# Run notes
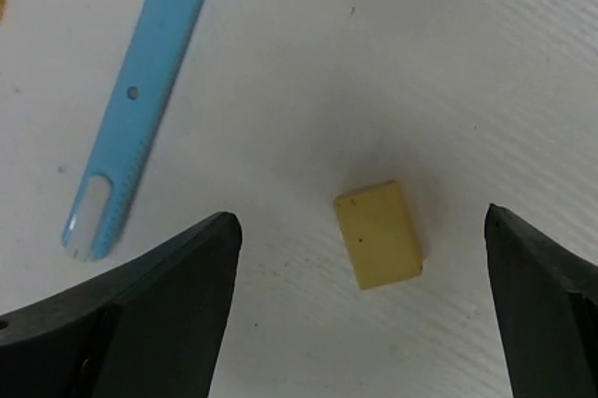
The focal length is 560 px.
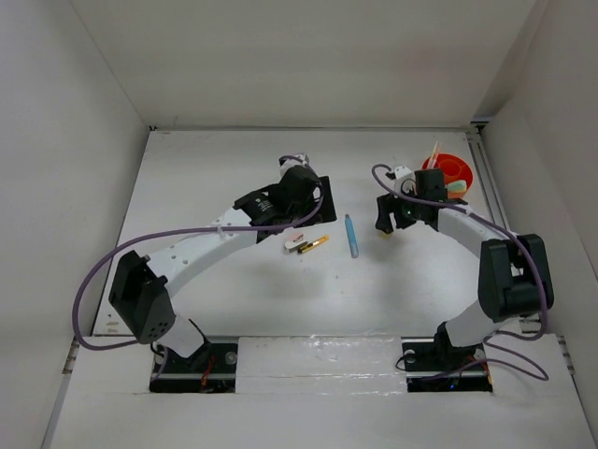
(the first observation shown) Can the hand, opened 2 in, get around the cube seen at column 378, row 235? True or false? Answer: True.
